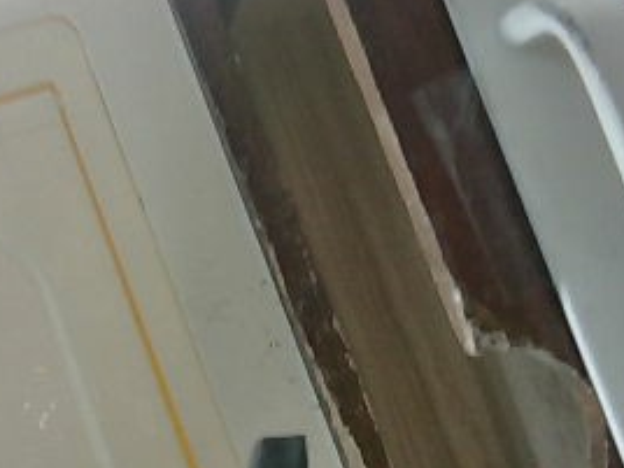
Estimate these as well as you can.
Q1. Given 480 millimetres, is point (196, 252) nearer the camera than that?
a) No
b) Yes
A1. b

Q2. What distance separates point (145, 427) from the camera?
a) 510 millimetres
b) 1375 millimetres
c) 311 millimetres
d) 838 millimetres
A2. c

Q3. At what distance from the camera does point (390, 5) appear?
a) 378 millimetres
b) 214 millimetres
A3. b

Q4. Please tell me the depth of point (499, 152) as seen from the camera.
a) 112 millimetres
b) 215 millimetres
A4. b

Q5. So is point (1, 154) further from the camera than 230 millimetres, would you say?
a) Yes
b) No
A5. a

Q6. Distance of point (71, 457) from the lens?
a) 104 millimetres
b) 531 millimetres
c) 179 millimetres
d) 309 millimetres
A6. d

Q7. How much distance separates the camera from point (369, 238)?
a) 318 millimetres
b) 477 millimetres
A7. a

